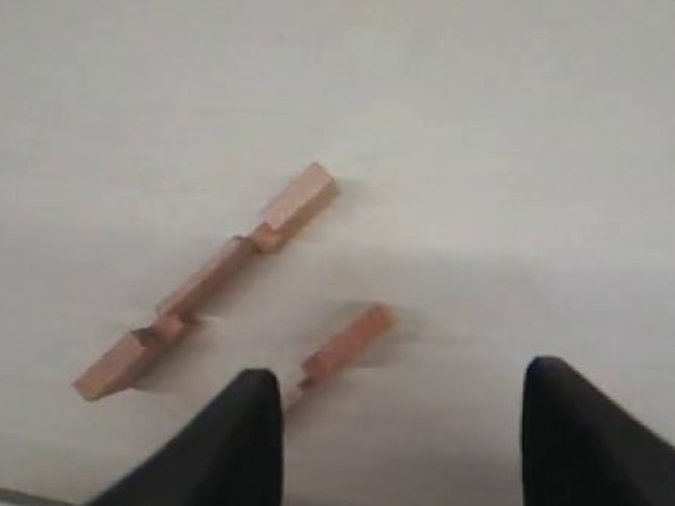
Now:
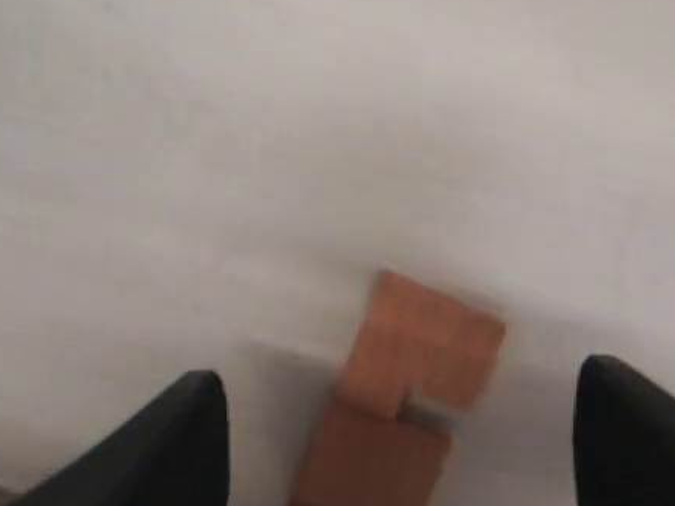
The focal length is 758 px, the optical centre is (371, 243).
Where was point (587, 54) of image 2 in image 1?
[451, 92]
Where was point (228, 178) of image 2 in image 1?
[214, 233]
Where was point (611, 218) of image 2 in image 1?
[497, 202]
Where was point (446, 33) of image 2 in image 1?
[348, 99]
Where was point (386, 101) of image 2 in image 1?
[316, 154]
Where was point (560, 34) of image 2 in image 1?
[428, 83]
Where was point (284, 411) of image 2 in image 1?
[287, 399]
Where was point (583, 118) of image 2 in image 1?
[459, 136]
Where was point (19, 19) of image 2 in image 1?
[48, 154]
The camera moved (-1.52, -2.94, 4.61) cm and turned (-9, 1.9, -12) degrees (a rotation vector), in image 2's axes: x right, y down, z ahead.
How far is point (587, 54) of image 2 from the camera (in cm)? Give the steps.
Match in image 1: (451, 92)
Lens distortion: small
With the camera's turn undone = (451, 92) rotated by (9, -1.9, 12) degrees = (472, -17)
Parallax in x = 472 - 587 = -115 px
Pixels from centre = 472 - 371 = 101 px
Depth = (focal length * move right - pixels from centre * move ahead) / parallax = (758 * (-1.52) - 101 * 4.61) / (-115) = (-1152.16 - 465.61) / (-115) = -1617.77 / (-115) = 14.1 cm
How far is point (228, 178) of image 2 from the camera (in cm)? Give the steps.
Match in image 1: (214, 233)
Lens distortion: small
With the camera's turn undone = (214, 233) rotated by (9, -1.9, 12) degrees = (203, 77)
Parallax in y = 77 - 178 = -101 px
Pixels from centre = 77 - 243 = -166 px
Depth = (focal length * move down - pixels from centre * move ahead) / parallax = (758 * (-2.94) - (-166) * 4.61) / (-101) = (-2228.52 - (-765.26)) / (-101) = -1463.26 / (-101) = 14.5 cm
